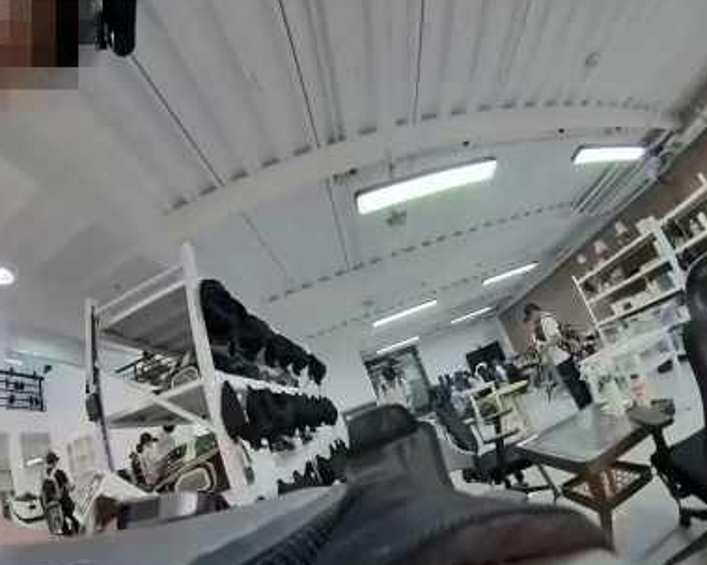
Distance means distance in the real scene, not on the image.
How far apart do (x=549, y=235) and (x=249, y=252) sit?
5.108 meters

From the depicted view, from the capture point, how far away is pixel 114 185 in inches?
62.26

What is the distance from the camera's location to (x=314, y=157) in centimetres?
206.0

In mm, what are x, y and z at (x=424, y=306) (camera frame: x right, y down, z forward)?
(1281, 415, 5018)

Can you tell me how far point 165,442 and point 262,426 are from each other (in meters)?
3.530

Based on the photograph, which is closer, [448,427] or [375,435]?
[375,435]

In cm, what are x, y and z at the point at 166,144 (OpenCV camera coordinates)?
(-114.1, -91.4, 157.0)

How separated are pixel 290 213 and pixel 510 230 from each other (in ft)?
10.950

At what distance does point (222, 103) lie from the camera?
4.996 feet

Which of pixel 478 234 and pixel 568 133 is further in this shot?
pixel 478 234

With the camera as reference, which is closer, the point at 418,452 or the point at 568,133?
the point at 418,452

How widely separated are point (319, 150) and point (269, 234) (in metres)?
0.982

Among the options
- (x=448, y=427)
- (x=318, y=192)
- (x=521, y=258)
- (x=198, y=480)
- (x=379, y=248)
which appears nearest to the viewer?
(x=198, y=480)

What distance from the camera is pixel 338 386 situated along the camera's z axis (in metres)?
5.279

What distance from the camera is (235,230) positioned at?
97.47 inches

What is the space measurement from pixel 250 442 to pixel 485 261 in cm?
517.4

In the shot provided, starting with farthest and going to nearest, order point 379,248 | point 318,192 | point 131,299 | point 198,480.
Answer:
point 379,248 → point 318,192 → point 131,299 → point 198,480

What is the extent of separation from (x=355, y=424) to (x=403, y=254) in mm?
3065

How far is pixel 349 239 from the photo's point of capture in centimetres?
330.9

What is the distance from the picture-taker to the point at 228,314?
108.1 centimetres

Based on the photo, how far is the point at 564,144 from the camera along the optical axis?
8.957ft

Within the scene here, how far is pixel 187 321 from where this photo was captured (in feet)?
4.459

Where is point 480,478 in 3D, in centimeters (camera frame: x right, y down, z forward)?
(85.9, 125.5, 146.9)
